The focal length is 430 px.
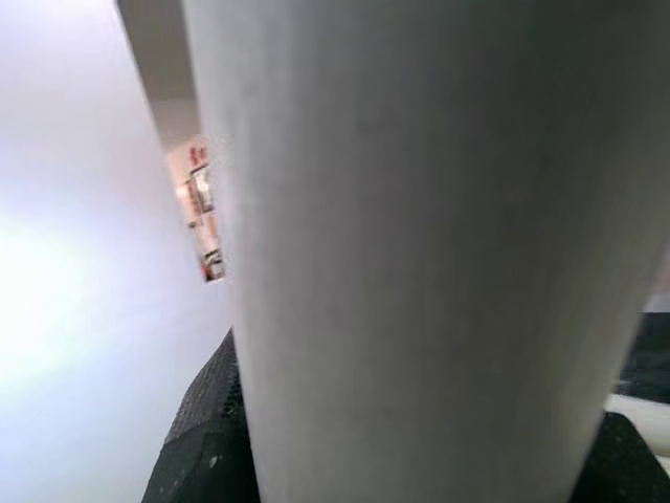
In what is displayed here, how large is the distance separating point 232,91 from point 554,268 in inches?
1.70

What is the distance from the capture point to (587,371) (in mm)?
57

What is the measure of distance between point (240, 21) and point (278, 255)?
2.7 centimetres

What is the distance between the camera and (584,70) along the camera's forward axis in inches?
1.66

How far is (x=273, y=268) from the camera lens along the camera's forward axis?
0.183ft

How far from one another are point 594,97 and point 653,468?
0.186 feet

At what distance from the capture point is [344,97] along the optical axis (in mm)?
45

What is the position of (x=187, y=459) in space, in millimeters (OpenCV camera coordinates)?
(-21, 30, 61)

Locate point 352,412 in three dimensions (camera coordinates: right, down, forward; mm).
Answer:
(2, 22, 56)

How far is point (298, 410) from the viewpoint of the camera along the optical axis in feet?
0.198

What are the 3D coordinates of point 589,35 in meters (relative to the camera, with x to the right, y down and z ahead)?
(0.024, -0.020, 0.041)

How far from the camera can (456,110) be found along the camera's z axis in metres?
0.043

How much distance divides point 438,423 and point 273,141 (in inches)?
1.61

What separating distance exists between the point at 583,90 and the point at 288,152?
3.2cm

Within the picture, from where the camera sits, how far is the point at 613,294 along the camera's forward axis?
0.053 meters

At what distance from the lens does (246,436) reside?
6.5cm

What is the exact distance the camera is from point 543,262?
0.157 ft
